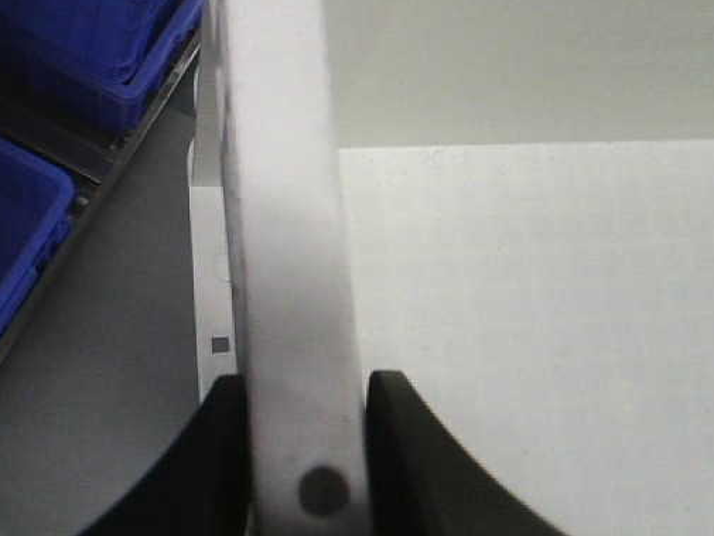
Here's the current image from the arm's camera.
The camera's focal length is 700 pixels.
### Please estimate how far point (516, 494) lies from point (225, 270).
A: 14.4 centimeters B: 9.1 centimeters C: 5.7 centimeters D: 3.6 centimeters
A

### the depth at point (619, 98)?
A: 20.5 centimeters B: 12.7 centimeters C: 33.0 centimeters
C

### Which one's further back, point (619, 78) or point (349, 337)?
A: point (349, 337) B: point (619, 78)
B

